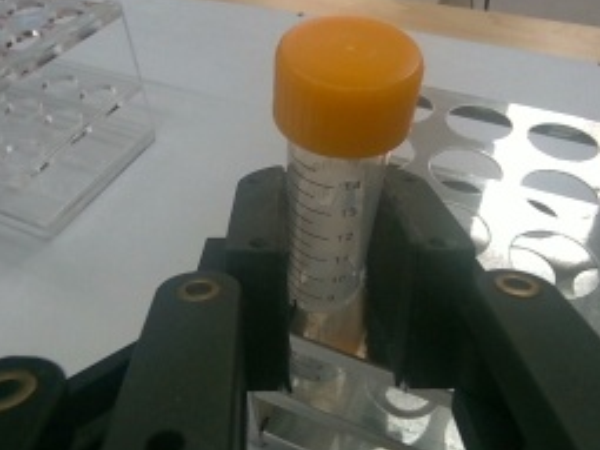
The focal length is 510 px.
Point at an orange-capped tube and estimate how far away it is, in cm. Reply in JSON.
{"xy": [349, 60], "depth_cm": 6.8}
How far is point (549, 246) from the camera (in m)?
0.114
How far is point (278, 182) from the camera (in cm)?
9.7
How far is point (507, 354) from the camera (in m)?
0.063
